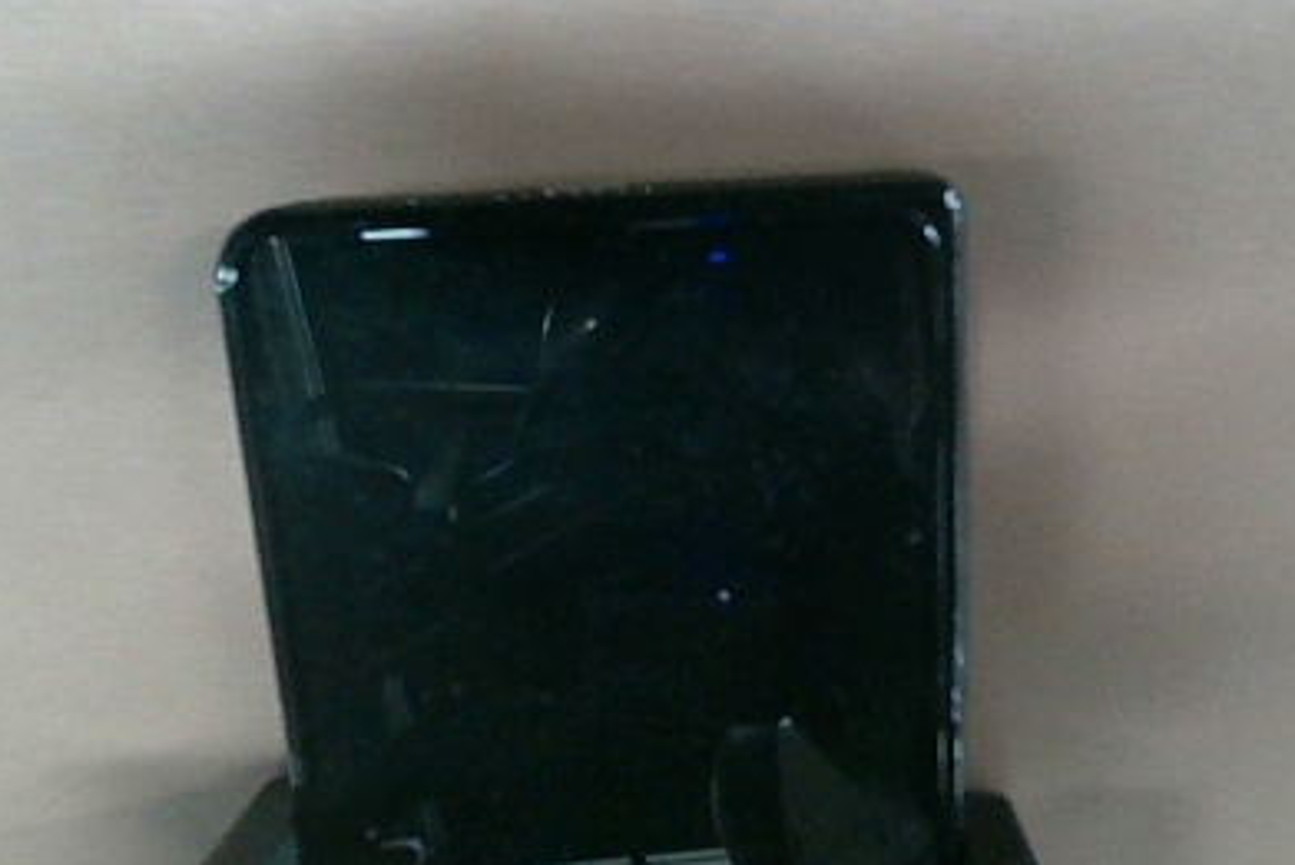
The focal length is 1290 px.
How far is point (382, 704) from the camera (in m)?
0.127
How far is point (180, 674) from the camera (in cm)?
14.1
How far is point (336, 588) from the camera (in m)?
0.124
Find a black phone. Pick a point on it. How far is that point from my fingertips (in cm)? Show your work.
Where the fingertips would meet: at (649, 840), depth ≈ 16.4 cm
Black phone: at (604, 459), depth ≈ 12.1 cm
Ahead = object depth - fingertip depth = 12.1 - 16.4 = -4.3 cm
Right of the fingertips ≈ -0.1 cm
Down from the fingertips ≈ -5.2 cm
Distance = √(ahead² + right² + down²) = √((-4.3)² + (-0.1)² + (-5.2)²) = 6.7 cm
